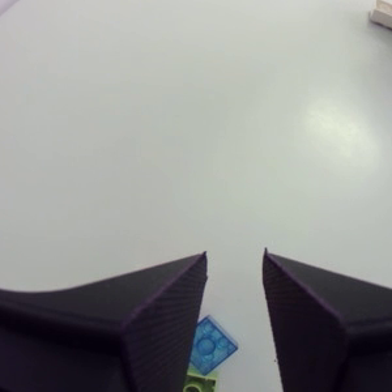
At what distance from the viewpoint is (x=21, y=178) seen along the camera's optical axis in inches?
10.55

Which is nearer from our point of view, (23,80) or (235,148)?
(235,148)

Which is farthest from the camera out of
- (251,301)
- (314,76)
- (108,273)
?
(314,76)

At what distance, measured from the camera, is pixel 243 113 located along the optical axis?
0.835ft

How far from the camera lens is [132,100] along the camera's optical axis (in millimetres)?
275

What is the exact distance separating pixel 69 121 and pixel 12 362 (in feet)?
0.92

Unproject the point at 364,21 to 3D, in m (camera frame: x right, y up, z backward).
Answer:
(0.201, 0.215, -0.276)

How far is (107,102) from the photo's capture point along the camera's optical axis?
27.8 centimetres

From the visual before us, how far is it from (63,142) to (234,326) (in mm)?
229

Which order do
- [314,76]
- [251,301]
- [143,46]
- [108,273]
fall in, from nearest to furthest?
1. [251,301]
2. [108,273]
3. [314,76]
4. [143,46]

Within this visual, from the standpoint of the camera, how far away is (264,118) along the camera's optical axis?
0.25 metres

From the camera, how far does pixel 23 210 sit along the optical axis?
10.11 inches

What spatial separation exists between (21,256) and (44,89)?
7.39 inches

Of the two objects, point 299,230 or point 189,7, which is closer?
point 299,230

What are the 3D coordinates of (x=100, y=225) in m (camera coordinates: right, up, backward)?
(-0.081, -0.025, -0.242)

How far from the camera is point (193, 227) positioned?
0.23m

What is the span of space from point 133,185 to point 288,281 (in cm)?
19.0

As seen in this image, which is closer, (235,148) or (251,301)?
(251,301)

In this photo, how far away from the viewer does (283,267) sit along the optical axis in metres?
0.08

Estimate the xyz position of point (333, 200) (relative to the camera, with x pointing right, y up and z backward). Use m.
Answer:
(0.110, -0.005, -0.221)

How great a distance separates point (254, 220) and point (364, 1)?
33.4 cm

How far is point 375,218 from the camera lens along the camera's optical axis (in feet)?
0.69

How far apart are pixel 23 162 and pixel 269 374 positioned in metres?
0.30
